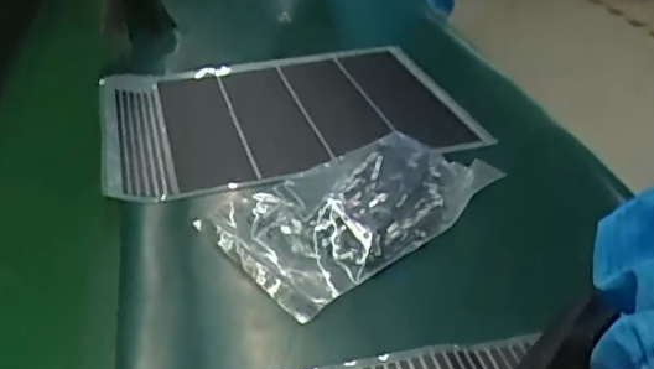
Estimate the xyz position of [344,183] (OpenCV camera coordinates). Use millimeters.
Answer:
(13, 0, 492)

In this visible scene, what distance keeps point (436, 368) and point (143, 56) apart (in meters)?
0.594

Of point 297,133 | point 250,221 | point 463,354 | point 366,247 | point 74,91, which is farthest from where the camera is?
point 74,91

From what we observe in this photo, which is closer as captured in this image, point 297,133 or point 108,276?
point 108,276

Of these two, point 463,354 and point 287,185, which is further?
point 287,185

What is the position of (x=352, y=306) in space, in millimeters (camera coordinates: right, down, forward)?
(15, 72, 409)

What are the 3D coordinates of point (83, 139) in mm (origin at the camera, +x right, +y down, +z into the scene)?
(-367, -68, 1044)

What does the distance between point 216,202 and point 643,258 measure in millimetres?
278

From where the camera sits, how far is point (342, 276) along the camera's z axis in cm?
41.4

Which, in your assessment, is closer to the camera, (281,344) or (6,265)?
(281,344)

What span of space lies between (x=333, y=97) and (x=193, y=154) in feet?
0.576

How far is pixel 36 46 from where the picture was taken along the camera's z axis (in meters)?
0.947

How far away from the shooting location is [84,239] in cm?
47.3

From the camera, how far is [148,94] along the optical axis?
2.125 ft

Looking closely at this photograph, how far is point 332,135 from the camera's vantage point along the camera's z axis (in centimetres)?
91.7

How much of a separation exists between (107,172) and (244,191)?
0.355 feet

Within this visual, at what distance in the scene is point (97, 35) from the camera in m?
0.832

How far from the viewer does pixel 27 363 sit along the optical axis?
41.1 centimetres

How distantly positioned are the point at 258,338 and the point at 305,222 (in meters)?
0.100

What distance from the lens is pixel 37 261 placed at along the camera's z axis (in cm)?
46.7

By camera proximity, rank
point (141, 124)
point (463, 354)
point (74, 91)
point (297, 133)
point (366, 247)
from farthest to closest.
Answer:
point (74, 91)
point (297, 133)
point (141, 124)
point (366, 247)
point (463, 354)

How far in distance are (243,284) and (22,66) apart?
72.2 centimetres

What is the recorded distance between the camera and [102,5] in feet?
2.582
